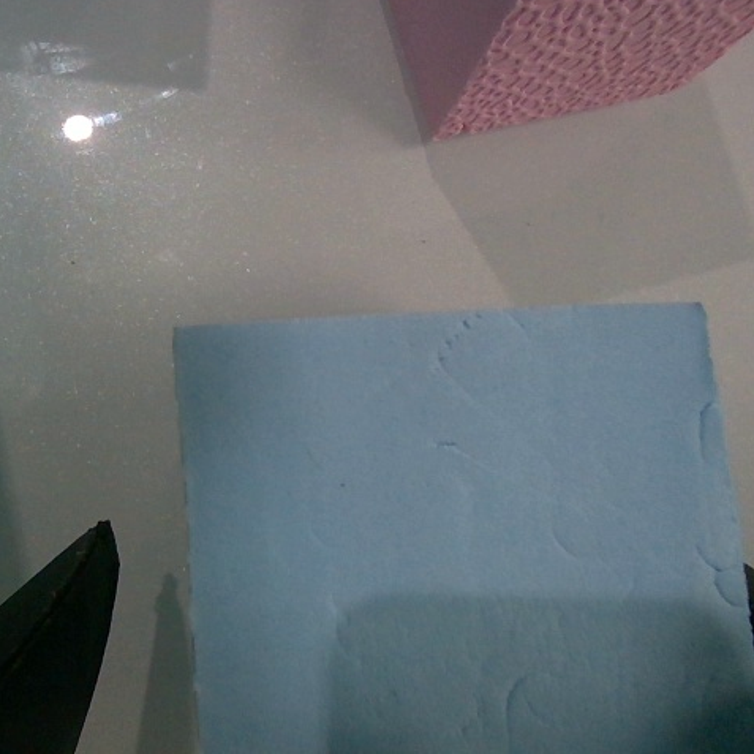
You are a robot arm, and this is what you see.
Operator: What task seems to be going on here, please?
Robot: Possibly picking up or placing a block
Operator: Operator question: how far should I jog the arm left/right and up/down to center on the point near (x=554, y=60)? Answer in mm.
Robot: right 36, up 63
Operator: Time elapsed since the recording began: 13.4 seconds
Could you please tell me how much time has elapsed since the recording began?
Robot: 13.4 seconds have elapsed since the recording began.
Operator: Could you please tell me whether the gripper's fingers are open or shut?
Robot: The gripper's fingers are open, with one on each side of the view.
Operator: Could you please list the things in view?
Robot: A blue block with a flat face, part of a pink textured block, and dark gripper fingertips are in view over a shiny pale surface.
